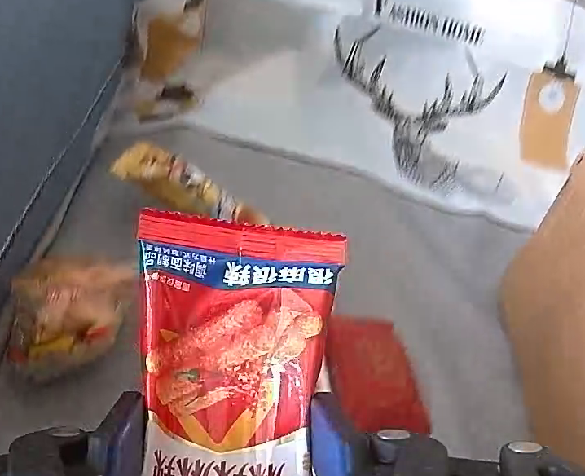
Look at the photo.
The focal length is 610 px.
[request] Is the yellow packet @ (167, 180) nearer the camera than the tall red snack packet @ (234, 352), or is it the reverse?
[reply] The tall red snack packet is closer to the camera.
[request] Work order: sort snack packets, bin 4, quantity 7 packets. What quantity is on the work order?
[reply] 7 packets
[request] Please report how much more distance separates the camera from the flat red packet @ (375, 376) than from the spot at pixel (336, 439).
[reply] 203 mm behind.
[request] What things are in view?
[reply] Snack packets, a deer-print fabric, a cardboard-coloured object, gripper fingers
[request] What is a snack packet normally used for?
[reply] It holds food and keeps it fresh until it is eaten.
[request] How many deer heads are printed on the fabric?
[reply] There is one deer head.
